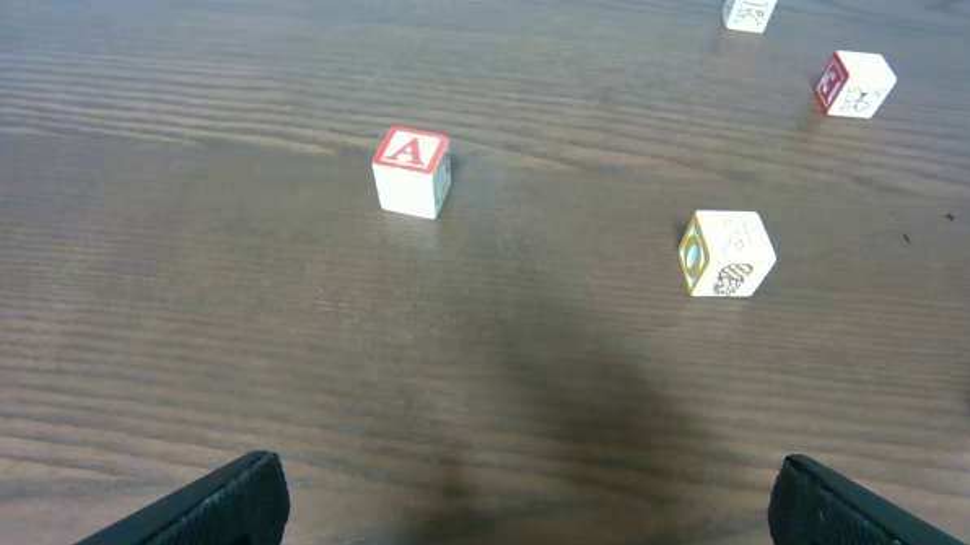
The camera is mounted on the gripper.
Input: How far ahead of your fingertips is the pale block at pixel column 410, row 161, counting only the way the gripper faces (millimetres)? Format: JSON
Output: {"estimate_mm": 181}
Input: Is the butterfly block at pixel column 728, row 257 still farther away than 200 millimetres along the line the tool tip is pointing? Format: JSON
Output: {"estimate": false}
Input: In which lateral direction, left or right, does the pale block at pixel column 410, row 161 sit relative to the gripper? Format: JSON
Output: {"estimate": "left"}
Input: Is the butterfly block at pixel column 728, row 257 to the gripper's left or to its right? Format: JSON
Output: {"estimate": "right"}
